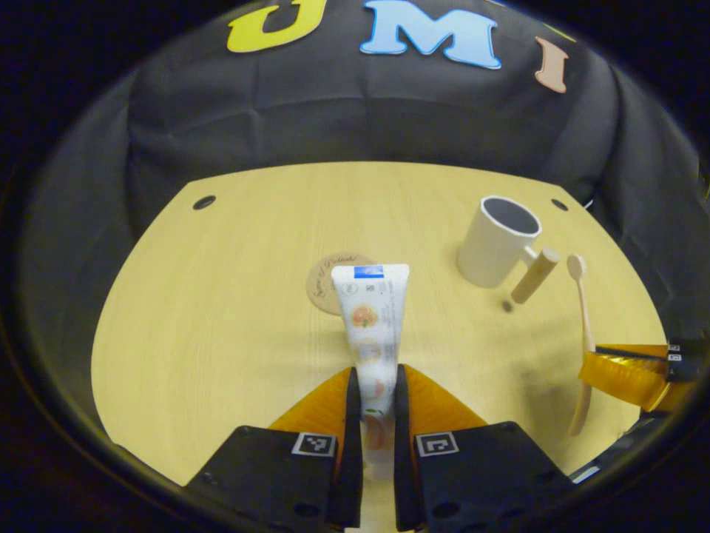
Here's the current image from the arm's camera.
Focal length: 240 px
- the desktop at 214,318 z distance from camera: 25 centimetres
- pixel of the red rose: no red rose in this image
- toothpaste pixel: 372,318
